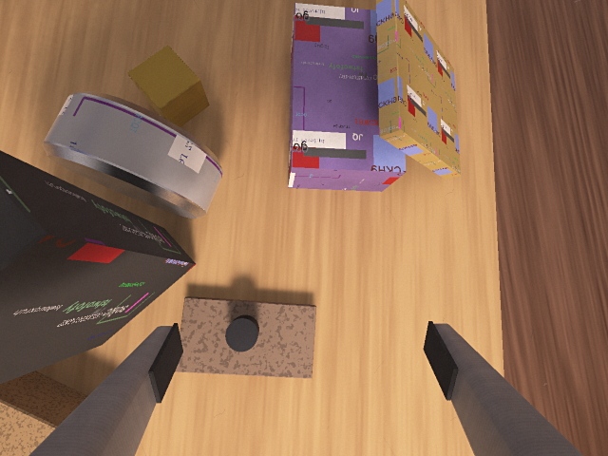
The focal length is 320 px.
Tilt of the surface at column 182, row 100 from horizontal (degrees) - 90°
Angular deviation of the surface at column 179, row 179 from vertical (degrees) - 40°
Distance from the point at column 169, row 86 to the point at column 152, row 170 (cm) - 8.5 cm
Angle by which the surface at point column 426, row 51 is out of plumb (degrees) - 48°
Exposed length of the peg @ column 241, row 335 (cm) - 1.9 cm
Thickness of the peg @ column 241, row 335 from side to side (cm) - 1.9 cm
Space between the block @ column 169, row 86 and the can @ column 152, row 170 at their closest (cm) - 2.0 cm
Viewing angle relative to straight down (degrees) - 11°
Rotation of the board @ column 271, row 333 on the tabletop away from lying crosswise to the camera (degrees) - 4°
